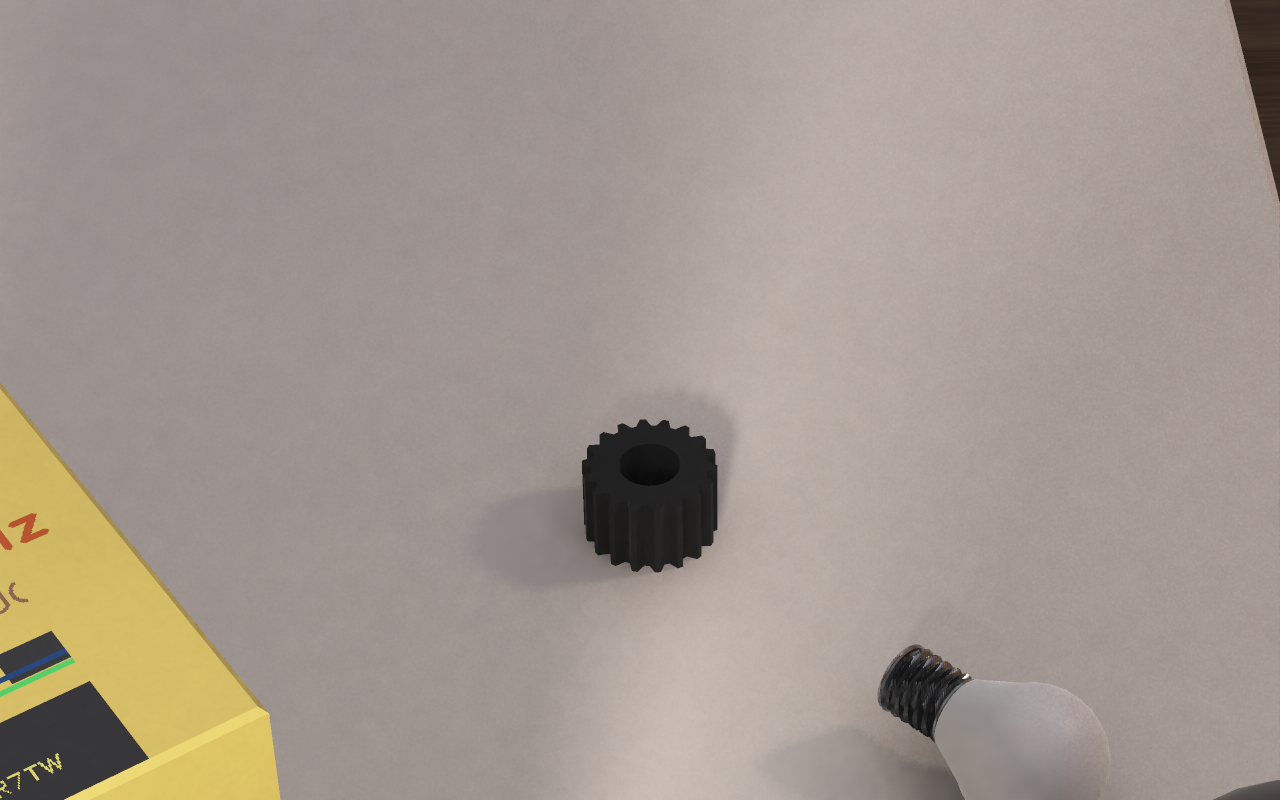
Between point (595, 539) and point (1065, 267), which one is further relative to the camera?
point (1065, 267)

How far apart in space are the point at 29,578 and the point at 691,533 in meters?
0.304

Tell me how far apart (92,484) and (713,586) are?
0.128 m

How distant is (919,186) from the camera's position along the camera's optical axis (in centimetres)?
74.7

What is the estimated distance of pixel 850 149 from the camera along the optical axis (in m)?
0.757

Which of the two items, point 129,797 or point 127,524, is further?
point 127,524

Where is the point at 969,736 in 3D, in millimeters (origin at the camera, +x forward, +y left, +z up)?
(596, -58, -59)

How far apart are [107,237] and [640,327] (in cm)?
12.1

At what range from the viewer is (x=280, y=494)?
0.676 metres

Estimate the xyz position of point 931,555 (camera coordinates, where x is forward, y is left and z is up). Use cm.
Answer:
(66.0, -5.7, -3.0)

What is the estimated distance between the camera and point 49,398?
0.699m

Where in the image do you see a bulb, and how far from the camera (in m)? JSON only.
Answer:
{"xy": [1000, 730], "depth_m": 0.591}

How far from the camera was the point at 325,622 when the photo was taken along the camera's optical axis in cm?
64.9

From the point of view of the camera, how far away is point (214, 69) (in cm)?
78.4

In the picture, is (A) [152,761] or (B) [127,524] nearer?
(A) [152,761]

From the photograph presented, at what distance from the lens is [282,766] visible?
2.041 ft

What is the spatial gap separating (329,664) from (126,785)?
0.300m

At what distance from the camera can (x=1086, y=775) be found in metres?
0.590
